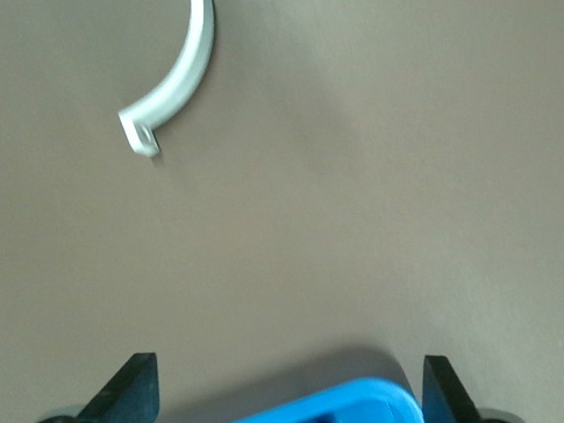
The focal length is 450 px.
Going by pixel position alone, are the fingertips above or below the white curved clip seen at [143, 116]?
Below
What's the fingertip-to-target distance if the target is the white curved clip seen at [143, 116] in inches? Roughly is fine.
About 9 in
